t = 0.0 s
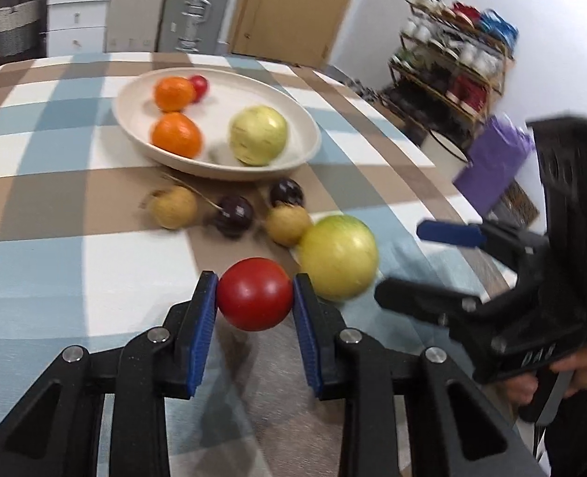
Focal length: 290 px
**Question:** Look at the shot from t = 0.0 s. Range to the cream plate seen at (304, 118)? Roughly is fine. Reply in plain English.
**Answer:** That's 0.30 m.

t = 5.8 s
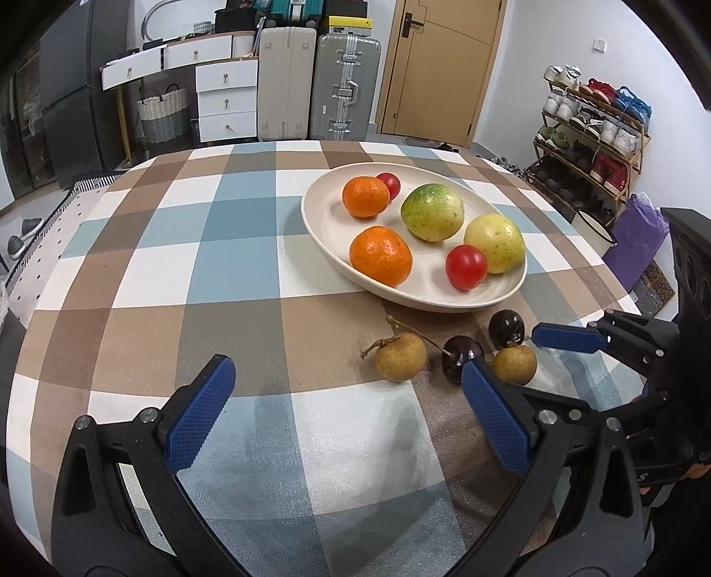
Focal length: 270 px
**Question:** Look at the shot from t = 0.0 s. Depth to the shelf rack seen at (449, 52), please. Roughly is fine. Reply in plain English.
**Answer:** Approximately 1.16 m.

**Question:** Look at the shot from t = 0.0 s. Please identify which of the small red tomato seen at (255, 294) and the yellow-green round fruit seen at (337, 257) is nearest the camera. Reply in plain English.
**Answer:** That's the small red tomato.

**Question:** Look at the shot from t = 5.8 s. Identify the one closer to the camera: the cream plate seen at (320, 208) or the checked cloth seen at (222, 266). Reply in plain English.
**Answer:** The checked cloth is in front.

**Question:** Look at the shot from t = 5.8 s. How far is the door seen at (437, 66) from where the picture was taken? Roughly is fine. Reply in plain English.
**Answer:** Estimated at 2.00 m.

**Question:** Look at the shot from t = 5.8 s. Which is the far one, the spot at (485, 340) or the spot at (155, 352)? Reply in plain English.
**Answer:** I'd go with the spot at (485, 340).

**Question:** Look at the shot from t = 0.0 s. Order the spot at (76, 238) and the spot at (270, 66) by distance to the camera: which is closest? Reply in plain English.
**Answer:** The spot at (76, 238).

